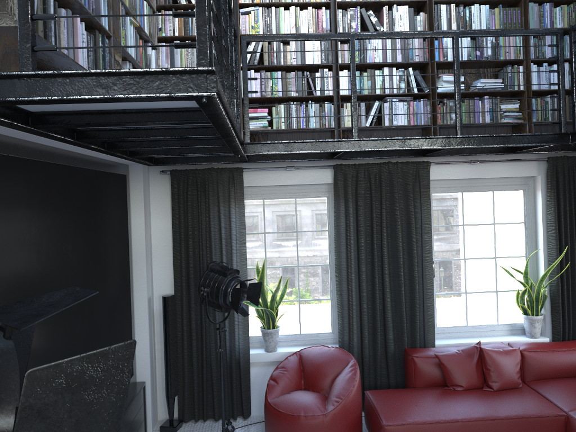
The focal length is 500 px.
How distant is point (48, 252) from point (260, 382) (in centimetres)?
273

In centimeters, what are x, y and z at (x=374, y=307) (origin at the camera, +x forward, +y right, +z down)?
(474, 83, 106)

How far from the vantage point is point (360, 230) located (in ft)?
15.5

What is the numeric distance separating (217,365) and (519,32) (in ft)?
12.8

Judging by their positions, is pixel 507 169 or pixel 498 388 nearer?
pixel 498 388

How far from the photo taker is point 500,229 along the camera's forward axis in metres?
5.07

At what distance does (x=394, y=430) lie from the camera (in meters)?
3.77

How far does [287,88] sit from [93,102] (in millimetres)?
3045

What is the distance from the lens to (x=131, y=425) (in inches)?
158

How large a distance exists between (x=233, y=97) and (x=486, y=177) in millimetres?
2871

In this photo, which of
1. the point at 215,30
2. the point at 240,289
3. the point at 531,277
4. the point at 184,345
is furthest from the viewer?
the point at 531,277

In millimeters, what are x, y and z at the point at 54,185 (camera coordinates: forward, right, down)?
(2887, -1351, -59)

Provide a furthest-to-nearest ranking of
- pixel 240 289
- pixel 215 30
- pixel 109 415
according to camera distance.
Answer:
1. pixel 240 289
2. pixel 215 30
3. pixel 109 415

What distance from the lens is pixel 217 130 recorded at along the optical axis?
8.05 ft

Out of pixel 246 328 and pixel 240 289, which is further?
pixel 246 328

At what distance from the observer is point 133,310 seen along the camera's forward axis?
14.5 feet

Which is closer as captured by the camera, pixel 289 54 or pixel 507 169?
pixel 289 54

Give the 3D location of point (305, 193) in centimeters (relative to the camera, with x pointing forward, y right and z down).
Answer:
(495, 18, -3)

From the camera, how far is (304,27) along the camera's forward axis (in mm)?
4569

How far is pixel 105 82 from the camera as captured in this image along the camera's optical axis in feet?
5.39

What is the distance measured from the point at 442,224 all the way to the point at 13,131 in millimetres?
4001

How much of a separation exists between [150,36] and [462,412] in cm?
374

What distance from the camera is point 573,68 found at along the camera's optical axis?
155 inches
